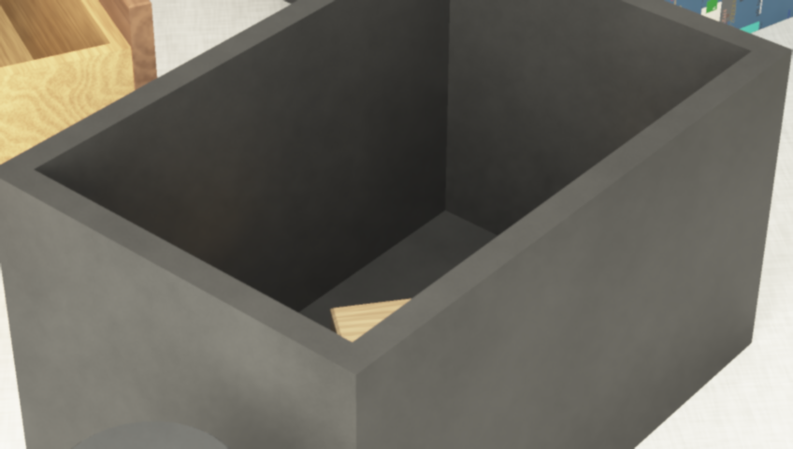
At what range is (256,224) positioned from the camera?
954 millimetres

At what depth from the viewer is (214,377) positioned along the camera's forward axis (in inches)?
30.47

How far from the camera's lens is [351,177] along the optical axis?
100.2 cm

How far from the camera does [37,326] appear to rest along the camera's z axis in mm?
847

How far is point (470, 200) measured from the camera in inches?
42.06

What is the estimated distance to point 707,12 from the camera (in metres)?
1.213

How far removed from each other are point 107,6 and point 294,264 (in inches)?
6.61

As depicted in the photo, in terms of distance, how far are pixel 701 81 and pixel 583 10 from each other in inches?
2.75

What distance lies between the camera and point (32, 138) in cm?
100.5

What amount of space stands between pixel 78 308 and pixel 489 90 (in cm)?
28.9

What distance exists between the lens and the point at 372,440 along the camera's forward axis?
2.426 feet

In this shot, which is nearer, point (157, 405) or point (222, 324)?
point (222, 324)

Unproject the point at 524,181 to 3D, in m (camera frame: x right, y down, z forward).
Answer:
(0.066, -0.022, 1.035)

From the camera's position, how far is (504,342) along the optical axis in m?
0.791

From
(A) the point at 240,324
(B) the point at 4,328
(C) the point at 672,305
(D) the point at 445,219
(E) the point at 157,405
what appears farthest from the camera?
(D) the point at 445,219

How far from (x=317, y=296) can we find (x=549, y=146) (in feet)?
0.461

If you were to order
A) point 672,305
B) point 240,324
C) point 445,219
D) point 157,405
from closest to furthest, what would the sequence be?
point 240,324, point 157,405, point 672,305, point 445,219

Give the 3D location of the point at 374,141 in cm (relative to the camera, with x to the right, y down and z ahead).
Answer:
(-1.1, -4.2, 100.6)

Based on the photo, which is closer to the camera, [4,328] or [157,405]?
[157,405]

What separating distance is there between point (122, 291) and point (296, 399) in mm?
93

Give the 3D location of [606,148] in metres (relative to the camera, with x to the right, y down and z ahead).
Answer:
(0.104, -0.038, 0.985)

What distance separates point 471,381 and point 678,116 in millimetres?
158

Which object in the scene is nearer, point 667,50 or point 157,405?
point 157,405
